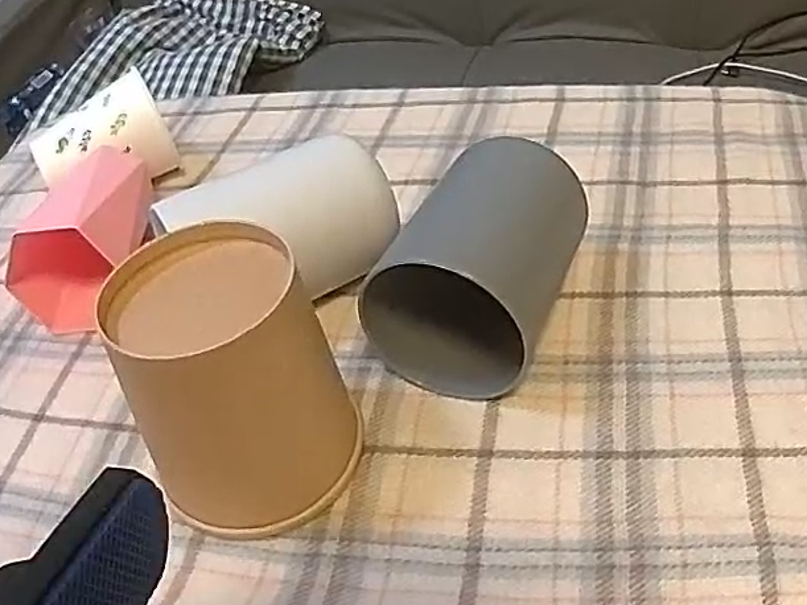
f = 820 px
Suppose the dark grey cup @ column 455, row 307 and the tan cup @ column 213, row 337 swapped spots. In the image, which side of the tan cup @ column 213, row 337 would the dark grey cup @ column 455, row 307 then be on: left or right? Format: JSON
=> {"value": "left"}
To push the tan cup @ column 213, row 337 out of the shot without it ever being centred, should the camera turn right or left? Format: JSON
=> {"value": "right"}
